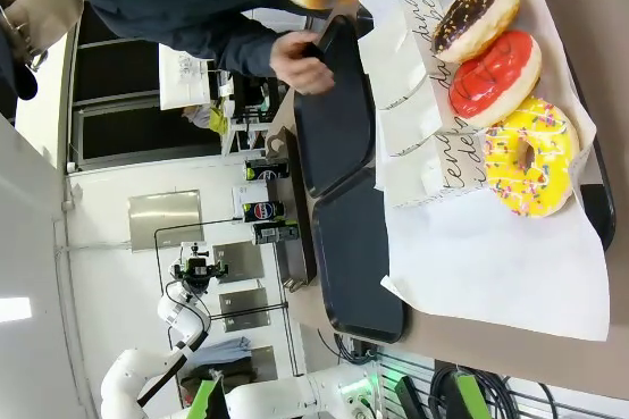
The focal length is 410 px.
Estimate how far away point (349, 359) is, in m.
1.13
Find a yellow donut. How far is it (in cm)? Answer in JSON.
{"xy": [535, 187], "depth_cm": 27.2}
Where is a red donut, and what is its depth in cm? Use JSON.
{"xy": [489, 85], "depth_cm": 27.1}
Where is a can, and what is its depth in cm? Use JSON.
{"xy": [260, 168], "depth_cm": 97.3}
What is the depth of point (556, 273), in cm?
28.8
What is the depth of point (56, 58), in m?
2.66
